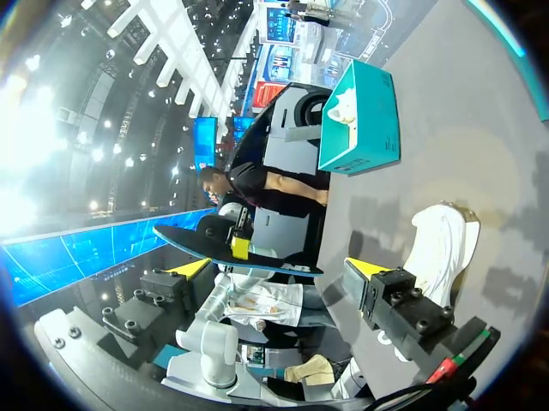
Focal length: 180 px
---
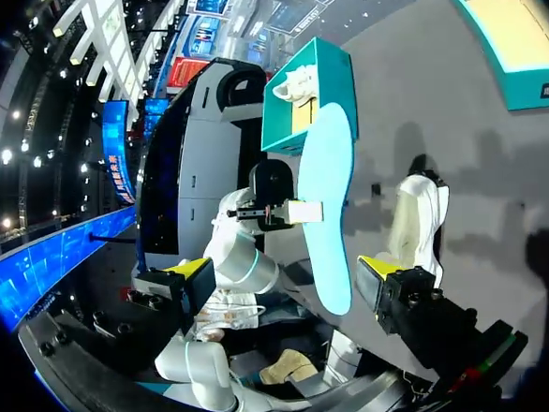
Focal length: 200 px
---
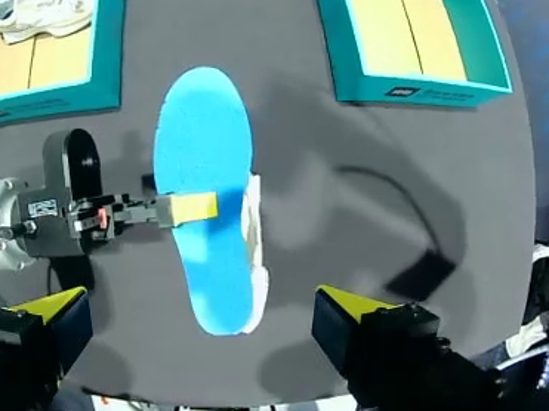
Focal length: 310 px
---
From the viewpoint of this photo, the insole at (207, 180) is 0.3 metres away.
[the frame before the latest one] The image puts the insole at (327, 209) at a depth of 0.2 metres.
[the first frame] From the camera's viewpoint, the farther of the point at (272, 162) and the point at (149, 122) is the point at (149, 122).
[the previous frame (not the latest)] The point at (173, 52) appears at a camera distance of 4.5 metres.
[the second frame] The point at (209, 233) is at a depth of 2.6 metres.
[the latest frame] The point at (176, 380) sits 0.5 metres from the camera.
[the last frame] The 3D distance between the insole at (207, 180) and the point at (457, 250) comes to 0.6 metres.
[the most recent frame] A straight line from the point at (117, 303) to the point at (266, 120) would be 0.4 metres long.
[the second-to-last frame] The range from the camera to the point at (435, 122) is 0.3 metres.
